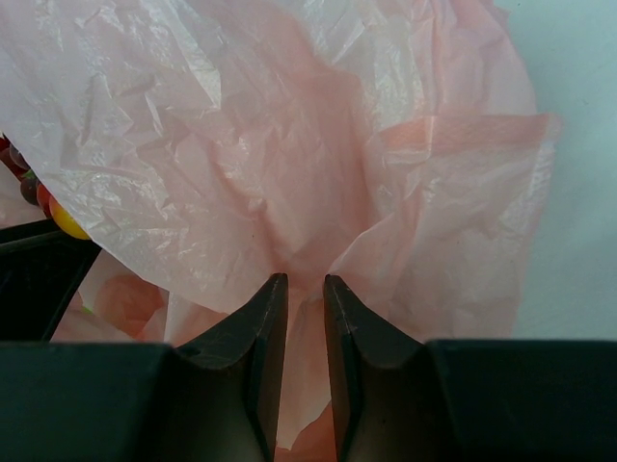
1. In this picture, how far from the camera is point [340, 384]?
About 9.0 cm from the camera.
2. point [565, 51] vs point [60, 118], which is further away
Point [60, 118], I'd say.
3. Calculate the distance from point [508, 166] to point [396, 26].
Approximately 7.3 cm.
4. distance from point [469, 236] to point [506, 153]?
About 3.6 cm, straight-line.
